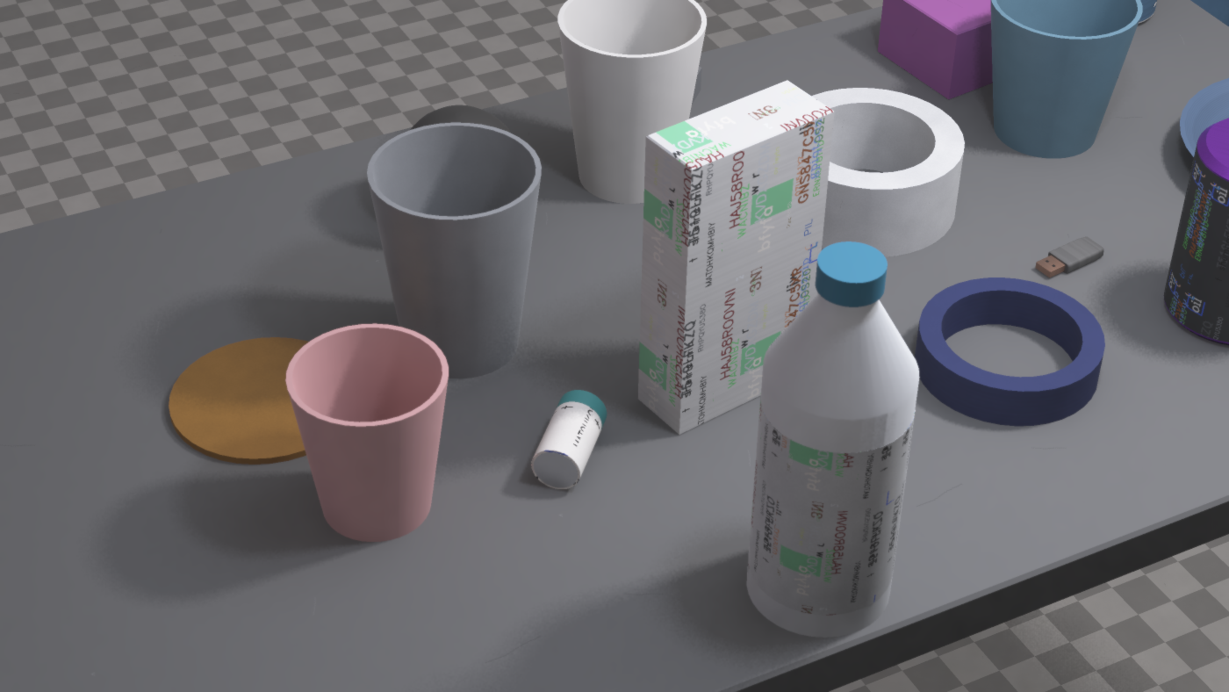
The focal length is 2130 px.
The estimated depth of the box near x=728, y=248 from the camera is 106.4cm.
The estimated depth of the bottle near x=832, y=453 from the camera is 93.7cm.
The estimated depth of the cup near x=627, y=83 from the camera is 122.3cm.
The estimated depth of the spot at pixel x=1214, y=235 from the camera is 115.1cm.
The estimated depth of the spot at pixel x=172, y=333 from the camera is 118.2cm.
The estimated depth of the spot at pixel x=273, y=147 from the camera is 265.7cm.
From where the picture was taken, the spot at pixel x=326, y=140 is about 267.1cm away.
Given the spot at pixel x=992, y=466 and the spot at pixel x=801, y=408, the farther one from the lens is the spot at pixel x=992, y=466.
